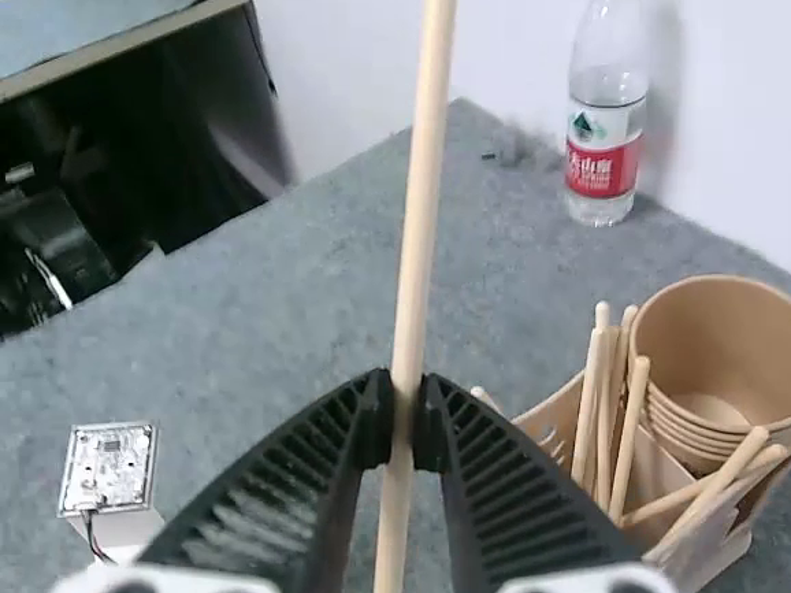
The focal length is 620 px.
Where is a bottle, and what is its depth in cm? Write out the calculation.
Location: (609, 69)
Edges: (570, 87), (646, 91)
Apparent span = √((646 − 570)² + (91 − 87)²) = 76 px
Actual span ≈ 5.7 cm
Depth = focal length × actual span ÷ apparent span = 620 × 5.7 ÷ 76 = 46.5 cm
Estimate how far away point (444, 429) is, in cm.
11.6
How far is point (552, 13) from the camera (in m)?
0.556
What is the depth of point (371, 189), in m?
0.642
